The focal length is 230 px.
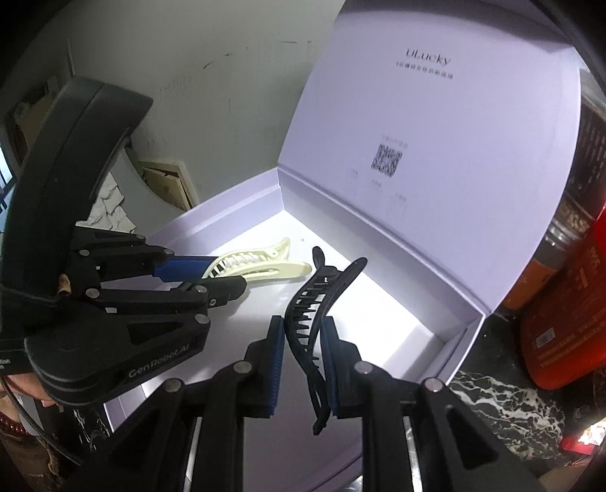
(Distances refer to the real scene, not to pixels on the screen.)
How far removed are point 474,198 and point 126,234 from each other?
0.227 m

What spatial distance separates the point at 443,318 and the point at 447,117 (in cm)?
13.4

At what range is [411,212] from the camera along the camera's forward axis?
13.5 cm

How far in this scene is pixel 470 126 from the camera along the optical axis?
9.2 cm

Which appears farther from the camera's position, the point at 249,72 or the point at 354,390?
the point at 249,72

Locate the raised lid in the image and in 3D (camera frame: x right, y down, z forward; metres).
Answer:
(436, 144), at (0.083, -0.072, 0.112)

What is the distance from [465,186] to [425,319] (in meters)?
0.102

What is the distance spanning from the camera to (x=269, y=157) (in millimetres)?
430

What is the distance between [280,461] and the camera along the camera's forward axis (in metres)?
0.111

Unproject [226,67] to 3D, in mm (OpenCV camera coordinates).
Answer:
(-140, -367, 310)

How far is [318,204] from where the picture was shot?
197 millimetres

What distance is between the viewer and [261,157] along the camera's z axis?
44.2 centimetres

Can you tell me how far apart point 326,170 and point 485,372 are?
0.216 meters

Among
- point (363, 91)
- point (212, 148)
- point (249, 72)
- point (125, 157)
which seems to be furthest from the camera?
point (125, 157)

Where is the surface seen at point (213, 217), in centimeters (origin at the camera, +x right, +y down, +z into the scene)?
(-8.3, -4.2, 20.8)

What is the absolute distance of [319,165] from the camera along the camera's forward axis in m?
0.182

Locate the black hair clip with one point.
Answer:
(316, 318)

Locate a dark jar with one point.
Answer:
(572, 212)

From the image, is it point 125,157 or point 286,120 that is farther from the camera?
point 125,157

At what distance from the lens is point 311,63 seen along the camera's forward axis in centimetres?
24.6
